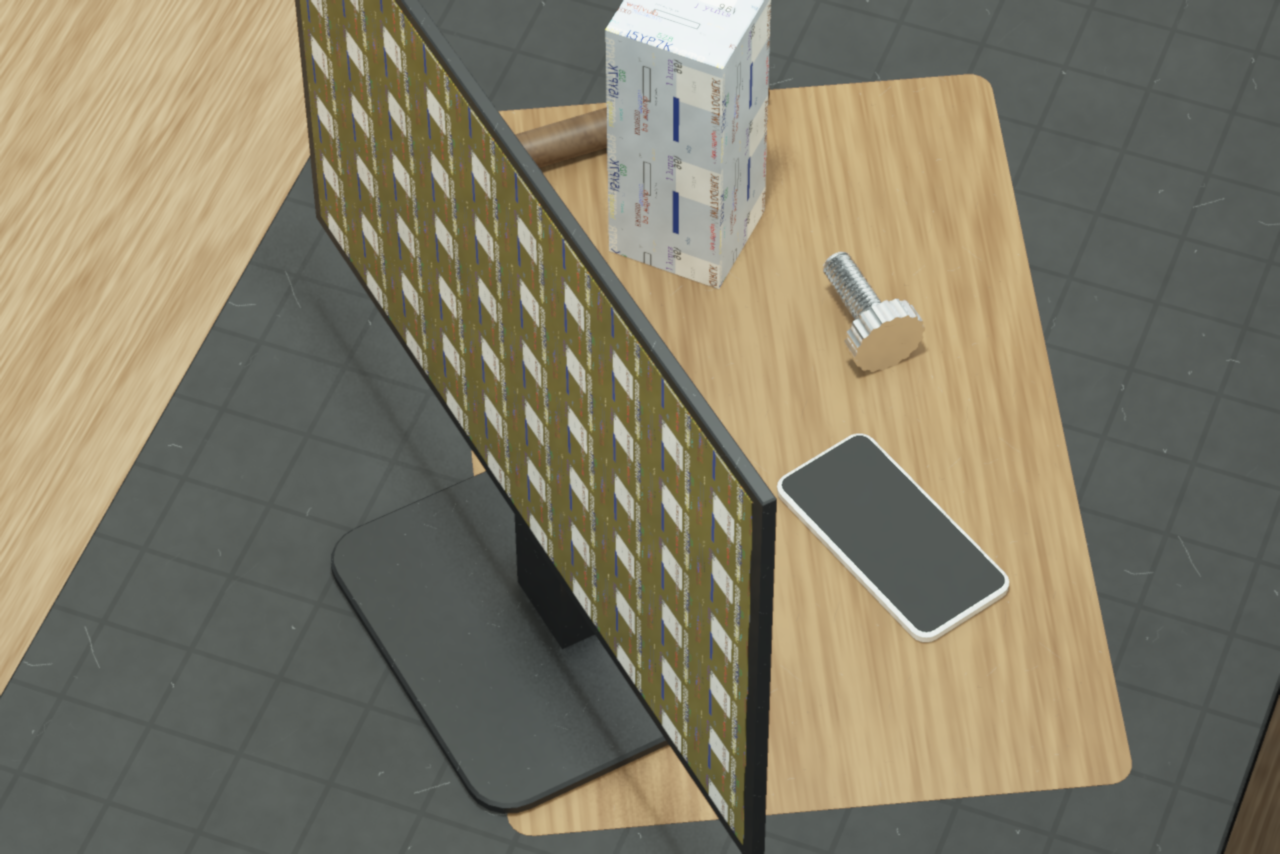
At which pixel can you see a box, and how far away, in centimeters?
(687, 131), 251.8 centimeters

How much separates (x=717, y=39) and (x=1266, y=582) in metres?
0.452

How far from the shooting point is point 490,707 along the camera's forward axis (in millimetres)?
2418

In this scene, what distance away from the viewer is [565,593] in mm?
2401

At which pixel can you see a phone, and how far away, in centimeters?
(893, 537), 249.3 centimeters

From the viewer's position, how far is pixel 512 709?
2.417 m

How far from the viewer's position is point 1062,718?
2424mm

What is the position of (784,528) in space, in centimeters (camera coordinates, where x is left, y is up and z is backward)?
(-8.5, -6.0, -250.7)

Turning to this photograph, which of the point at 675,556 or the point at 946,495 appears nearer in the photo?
the point at 675,556

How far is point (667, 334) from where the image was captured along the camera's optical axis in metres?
2.598

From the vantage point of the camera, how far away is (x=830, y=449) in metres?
2.533

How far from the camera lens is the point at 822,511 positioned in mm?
2505

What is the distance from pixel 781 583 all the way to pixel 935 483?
119 millimetres

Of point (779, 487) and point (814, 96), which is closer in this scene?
point (779, 487)

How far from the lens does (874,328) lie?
8.343 feet

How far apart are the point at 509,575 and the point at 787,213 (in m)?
0.333

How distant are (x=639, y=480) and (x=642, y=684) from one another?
180 millimetres

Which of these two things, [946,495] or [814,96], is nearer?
[946,495]

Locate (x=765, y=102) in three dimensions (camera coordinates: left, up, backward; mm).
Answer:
(-76, 197, -2574)
